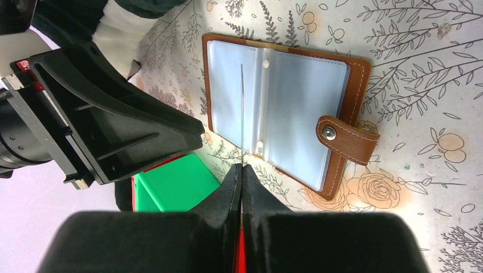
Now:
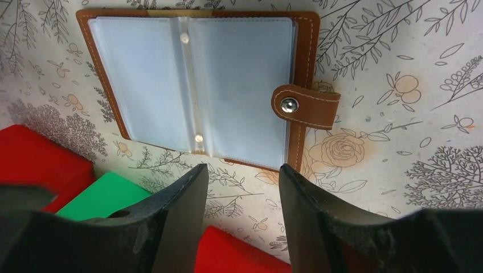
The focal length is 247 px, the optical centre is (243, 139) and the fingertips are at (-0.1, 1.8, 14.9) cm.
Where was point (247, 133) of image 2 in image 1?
[295, 150]
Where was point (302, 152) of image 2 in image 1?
[340, 180]
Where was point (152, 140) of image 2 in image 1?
[228, 136]
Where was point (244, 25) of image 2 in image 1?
[309, 62]
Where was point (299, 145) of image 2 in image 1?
[337, 172]
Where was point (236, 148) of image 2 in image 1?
[285, 160]
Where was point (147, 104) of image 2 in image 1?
[230, 108]
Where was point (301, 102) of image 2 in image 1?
[338, 133]
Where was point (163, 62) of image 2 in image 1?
[247, 79]
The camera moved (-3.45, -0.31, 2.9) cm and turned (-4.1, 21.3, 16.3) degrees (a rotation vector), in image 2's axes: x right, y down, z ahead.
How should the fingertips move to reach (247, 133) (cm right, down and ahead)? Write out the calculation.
In image 1: (295, 150)
Lens distortion: small
Corrected for the turn = (295, 150) rotated by (4.1, -21.3, -16.3) degrees = (202, 130)
Parallax in x = 202 − 247 = -45 px
Pixels from centre = 202 − 243 = -41 px
Depth = (focal length × move right − pixels from centre × move ahead) ÷ parallax = (247 × (-3.45) − (-41) × 2.9) ÷ (-45) = (-852.15 − (-118.9)) ÷ (-45) = -733.25 ÷ (-45) = 16.3 cm
Right of the camera = (x − centre x) × depth ÷ focal length = (247 − 243) × 16.3 ÷ 247 = 0.3 cm
Down from the camera = (y − centre y) × depth ÷ focal length = (133 − 139) × 16.3 ÷ 247 = -0.4 cm
Offset = (right, down, depth) − fingertips = (0.3, -0.4, 16.3) − (-0.1, 1.8, 14.9) = (0.4, -2.2, 1.4) cm
Would closing now pinch that exact spot? no
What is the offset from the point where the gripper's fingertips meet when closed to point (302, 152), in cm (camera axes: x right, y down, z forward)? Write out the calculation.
In image 1: (340, 180)
Lens distortion: small
Corrected for the turn = (340, 180) rotated by (4.1, -21.3, -16.3) degrees = (249, 146)
Parallax in x = 249 − 302 = -53 px
Pixels from centre = 249 − 243 = 6 px
Depth = (focal length × move right − pixels from centre × move ahead) ÷ parallax = (247 × (-3.45) − 6 × 2.9) ÷ (-53) = (-852.15 − 17.4) ÷ (-53) = -869.55 ÷ (-53) = 16.4 cm
Right of the camera = (x − centre x) × depth ÷ focal length = (302 − 243) × 16.4 ÷ 247 = 3.9 cm
Down from the camera = (y − centre y) × depth ÷ focal length = (152 − 139) × 16.4 ÷ 247 = 0.9 cm
Offset = (right, down, depth) − fingertips = (3.9, 0.9, 16.4) − (-0.1, 1.8, 14.9) = (4.0, -0.9, 1.5) cm
Would closing now pinch that exact spot? no
